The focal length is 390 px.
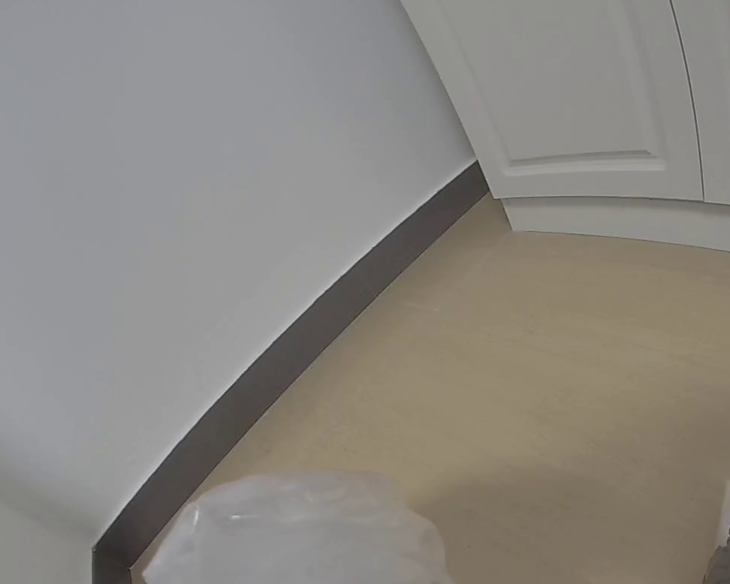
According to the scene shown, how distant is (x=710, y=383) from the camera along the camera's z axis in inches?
12.54

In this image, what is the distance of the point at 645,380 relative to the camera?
37.2cm

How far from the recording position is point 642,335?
1.395 feet

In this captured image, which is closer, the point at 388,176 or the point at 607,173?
the point at 607,173

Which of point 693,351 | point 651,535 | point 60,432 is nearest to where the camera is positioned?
point 651,535

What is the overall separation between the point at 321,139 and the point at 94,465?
753mm

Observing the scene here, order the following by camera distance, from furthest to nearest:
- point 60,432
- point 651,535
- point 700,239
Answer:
point 60,432
point 700,239
point 651,535

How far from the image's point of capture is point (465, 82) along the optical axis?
0.64 m

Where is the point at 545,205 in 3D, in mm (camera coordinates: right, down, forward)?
(332, -175, 693)

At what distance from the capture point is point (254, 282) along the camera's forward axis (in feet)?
2.45

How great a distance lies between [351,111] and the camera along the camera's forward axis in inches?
32.09

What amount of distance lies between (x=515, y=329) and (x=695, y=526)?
0.38 m

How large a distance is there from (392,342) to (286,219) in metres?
0.31

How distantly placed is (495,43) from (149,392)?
2.654 feet

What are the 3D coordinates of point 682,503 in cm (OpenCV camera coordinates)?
(29.0, 17.7, 24.4)

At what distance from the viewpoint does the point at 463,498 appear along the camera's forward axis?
383 mm

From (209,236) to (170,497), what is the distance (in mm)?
505

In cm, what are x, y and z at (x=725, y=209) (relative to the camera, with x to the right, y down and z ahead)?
(48.9, -15.0, 41.4)

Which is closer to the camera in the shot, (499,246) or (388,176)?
(499,246)

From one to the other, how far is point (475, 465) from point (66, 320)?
2.209ft

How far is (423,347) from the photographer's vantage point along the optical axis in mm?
651

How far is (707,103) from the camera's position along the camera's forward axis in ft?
1.18

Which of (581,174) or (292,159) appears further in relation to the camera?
(292,159)
